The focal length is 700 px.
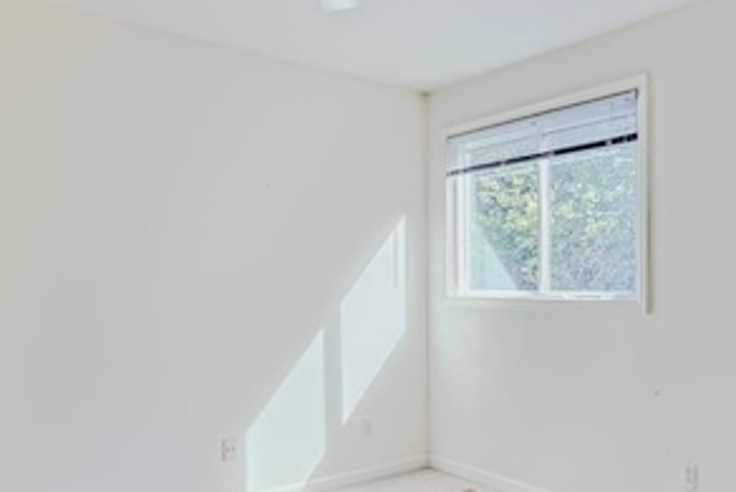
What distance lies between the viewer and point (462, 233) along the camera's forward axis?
4277 mm

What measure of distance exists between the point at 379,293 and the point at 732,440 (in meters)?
2.22

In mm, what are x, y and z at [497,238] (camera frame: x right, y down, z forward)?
(774, -43, 4034)

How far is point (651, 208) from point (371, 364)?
193 cm

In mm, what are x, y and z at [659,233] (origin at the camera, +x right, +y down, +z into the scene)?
(1293, -61, 2923)

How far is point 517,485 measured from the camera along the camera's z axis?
12.0ft

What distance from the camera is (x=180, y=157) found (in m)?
3.67

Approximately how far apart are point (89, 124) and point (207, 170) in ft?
1.70

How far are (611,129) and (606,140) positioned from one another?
0.06m

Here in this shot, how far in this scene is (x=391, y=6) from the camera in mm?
3077

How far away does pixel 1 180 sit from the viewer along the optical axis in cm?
331

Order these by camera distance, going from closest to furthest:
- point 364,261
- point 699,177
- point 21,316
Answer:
point 699,177 → point 21,316 → point 364,261

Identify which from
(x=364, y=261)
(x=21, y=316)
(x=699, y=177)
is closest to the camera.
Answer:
(x=699, y=177)

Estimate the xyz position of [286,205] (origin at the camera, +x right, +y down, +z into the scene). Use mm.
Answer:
(-383, -203, 3940)

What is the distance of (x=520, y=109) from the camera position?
12.2ft

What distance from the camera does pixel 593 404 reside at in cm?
323

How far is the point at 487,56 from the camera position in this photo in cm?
370

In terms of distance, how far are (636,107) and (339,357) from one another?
2.11 metres

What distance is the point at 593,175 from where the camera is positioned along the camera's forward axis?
3380mm

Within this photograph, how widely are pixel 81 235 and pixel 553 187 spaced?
86.6 inches

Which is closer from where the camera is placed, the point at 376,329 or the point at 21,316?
the point at 21,316

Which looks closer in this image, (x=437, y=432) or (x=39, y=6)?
(x=39, y=6)

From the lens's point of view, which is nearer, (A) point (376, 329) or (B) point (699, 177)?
(B) point (699, 177)
